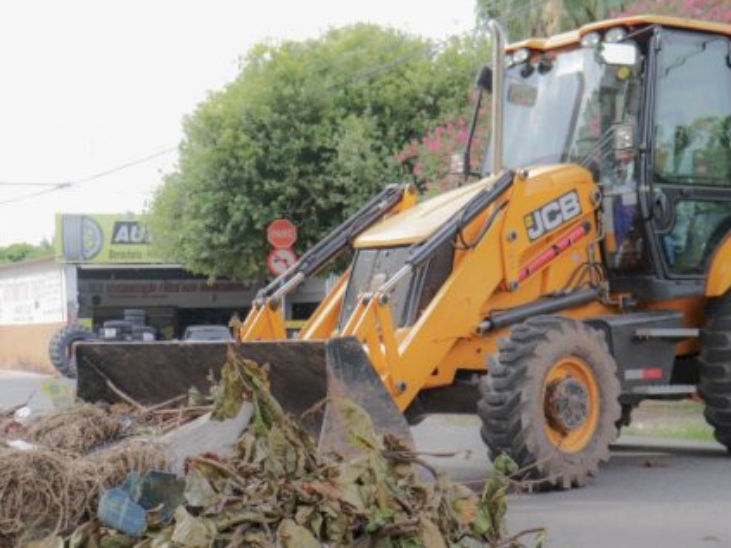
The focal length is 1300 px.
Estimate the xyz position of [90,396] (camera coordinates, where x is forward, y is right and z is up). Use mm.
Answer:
(8232, -1763, -786)

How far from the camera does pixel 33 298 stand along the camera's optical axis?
43597mm

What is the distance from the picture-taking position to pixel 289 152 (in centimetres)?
2673

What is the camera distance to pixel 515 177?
925 centimetres

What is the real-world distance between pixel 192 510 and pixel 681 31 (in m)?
6.34

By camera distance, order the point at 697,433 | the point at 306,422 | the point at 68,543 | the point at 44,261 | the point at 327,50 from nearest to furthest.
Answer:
the point at 68,543, the point at 306,422, the point at 697,433, the point at 327,50, the point at 44,261

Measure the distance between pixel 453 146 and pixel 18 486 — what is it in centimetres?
1397

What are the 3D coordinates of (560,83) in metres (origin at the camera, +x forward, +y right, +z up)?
(10.18, 1.49, 1.46)

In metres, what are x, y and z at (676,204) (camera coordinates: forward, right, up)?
(10.04, 2.35, 0.52)

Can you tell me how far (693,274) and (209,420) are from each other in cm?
498

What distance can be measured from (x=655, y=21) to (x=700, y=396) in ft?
9.65

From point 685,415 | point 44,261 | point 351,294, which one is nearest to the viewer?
point 351,294

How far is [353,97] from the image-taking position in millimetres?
27682

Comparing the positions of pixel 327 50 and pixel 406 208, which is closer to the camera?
pixel 406 208

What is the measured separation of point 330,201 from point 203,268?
4175mm

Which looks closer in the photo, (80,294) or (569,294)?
(569,294)

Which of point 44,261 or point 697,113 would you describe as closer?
point 697,113

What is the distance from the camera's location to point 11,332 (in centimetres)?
4543

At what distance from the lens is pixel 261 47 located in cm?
2807

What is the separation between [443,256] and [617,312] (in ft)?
6.21

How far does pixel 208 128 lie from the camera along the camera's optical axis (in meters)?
27.0

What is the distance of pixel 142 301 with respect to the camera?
145 ft

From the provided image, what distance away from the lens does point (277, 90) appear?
88.8 feet
